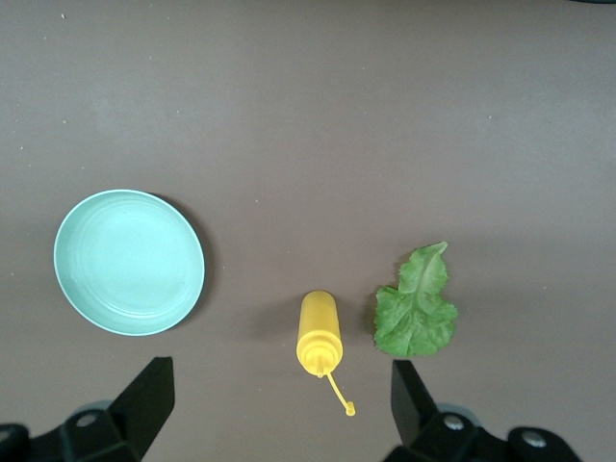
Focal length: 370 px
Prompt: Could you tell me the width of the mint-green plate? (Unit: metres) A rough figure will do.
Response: 0.20

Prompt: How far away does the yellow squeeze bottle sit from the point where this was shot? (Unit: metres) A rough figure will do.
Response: 0.37

